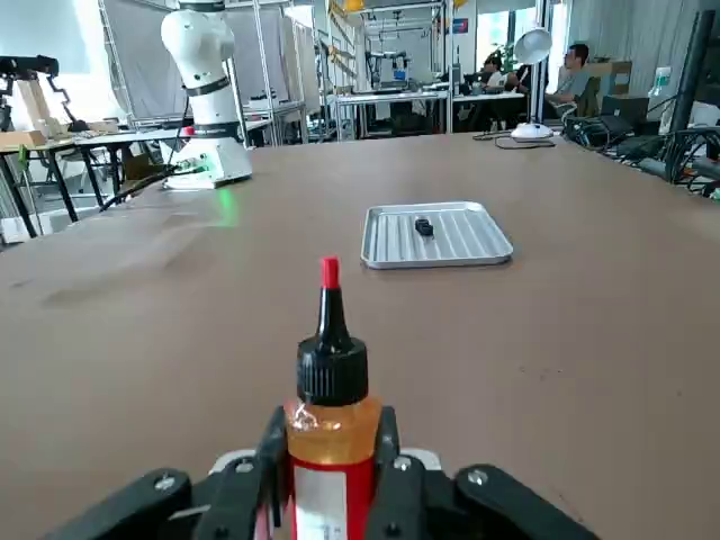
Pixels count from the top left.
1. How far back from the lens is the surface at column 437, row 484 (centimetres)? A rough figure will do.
Roughly 11 centimetres from the viewpoint.
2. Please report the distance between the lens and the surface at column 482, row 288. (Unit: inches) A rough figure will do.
I'd say 20 inches.
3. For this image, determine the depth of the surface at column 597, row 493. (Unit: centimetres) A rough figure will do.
I'd estimate 25 centimetres.
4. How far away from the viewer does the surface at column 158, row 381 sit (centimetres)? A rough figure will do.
I'd say 38 centimetres.
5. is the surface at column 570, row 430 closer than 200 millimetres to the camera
Nope
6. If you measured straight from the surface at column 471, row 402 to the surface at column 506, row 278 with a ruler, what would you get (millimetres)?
About 225 millimetres, straight-line.
